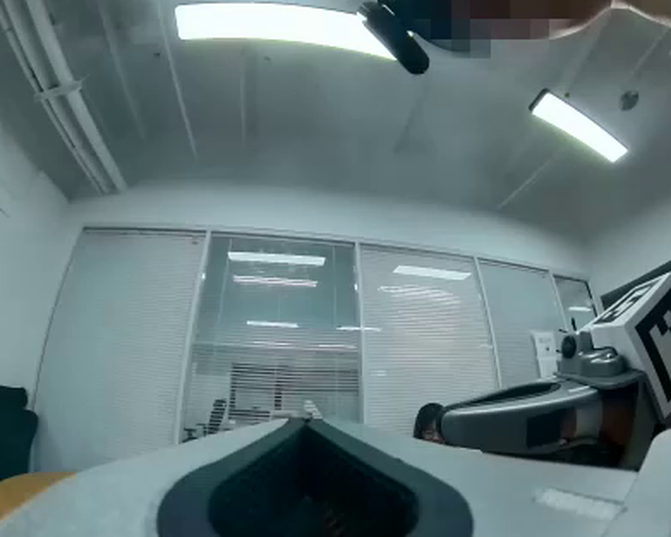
### How far apart, point to point, are the spot at (x=285, y=277) and the spot at (x=445, y=386)?
(a) 1.34 meters (b) 2.42 meters
(a)

### How far apart, point to point, are the spot at (x=163, y=112) and the spot at (x=110, y=201)?
(a) 1.74 meters (b) 0.95 meters
(b)

### How far apart, point to point, are the spot at (x=392, y=244) and the spot at (x=501, y=186)?
(a) 1.89 meters (b) 0.90 meters
(a)

